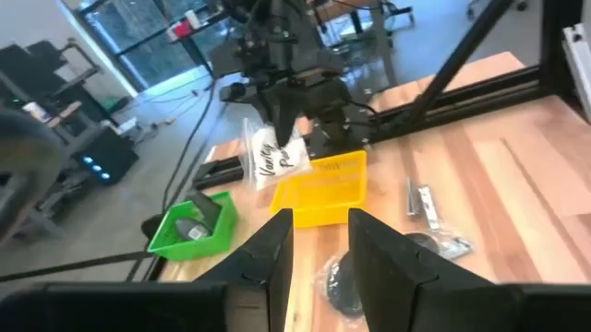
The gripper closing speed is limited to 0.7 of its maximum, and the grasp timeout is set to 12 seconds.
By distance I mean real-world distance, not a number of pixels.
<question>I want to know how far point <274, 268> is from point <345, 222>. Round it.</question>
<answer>About 41 cm, straight-line.</answer>
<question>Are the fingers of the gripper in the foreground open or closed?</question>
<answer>Open, with a gap between them.</answer>
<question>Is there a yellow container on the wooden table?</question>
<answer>Yes, a yellow container is on the wooden table.</answer>
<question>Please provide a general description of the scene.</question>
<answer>A gripper with dark fingers faces a wooden tabletop that holds a yellow bin, a green bin and several items in clear packaging. Another dark robotic arm holds a clear bag with handwriting on it above the table. A room with a grey floor, large windows and assorted equipment is visible in the background.</answer>
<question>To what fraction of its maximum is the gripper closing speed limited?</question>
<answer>The gripper closing speed is limited to 0.7 of its maximum.</answer>
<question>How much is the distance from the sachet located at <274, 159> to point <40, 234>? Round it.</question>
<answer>~397 cm</answer>
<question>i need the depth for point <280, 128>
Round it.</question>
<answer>The depth is 37 cm.</answer>
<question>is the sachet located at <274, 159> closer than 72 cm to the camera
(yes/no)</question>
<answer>Yes</answer>
